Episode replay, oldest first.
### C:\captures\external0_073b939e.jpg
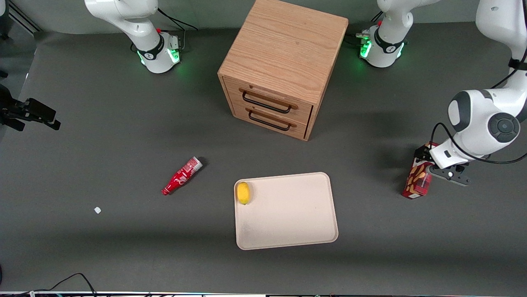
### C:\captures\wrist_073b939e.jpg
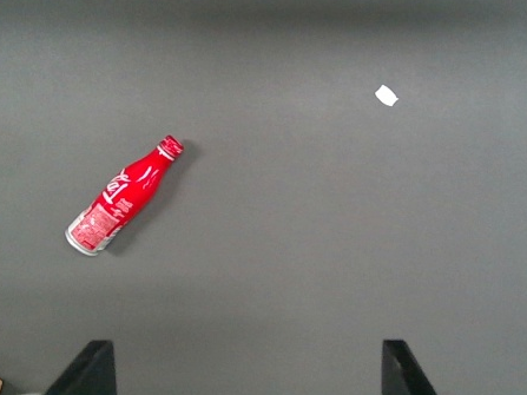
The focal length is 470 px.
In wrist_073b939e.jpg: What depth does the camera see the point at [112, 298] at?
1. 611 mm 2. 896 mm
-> 1. 611 mm
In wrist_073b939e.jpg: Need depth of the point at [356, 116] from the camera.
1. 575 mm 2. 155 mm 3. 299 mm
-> 1. 575 mm
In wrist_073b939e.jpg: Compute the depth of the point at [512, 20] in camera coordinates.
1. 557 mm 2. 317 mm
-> 1. 557 mm
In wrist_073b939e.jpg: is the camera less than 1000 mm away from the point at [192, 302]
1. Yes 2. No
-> 1. Yes
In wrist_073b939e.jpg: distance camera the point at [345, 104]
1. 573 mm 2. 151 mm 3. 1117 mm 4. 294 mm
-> 1. 573 mm
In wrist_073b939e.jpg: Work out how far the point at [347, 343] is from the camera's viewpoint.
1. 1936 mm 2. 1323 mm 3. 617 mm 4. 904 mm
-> 3. 617 mm
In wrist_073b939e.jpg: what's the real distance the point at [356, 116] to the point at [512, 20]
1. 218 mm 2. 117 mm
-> 1. 218 mm
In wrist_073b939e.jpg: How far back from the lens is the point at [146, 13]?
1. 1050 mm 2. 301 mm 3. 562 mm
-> 3. 562 mm
